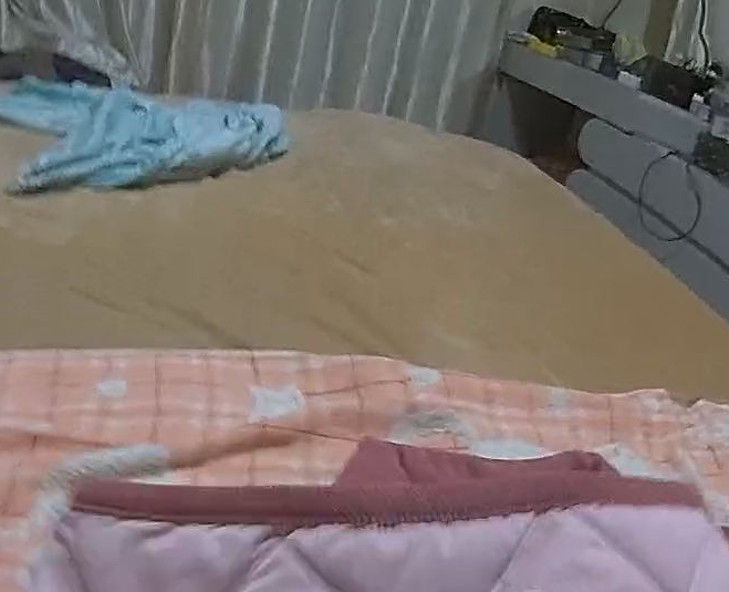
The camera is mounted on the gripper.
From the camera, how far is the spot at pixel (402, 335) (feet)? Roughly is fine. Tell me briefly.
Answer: Depth: 2ft.
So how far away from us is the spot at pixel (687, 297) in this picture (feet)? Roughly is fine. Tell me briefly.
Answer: Estimated at 3ft.
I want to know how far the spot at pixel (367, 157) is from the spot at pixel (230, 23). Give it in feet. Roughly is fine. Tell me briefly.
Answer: Around 5ft.
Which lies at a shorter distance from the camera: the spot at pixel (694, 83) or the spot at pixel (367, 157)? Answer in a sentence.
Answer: The spot at pixel (367, 157) is closer.
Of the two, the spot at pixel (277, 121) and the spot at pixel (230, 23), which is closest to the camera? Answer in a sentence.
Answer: It looks like the spot at pixel (277, 121) is nearer.
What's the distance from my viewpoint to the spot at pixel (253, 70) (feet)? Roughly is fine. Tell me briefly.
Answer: Maybe 8ft.
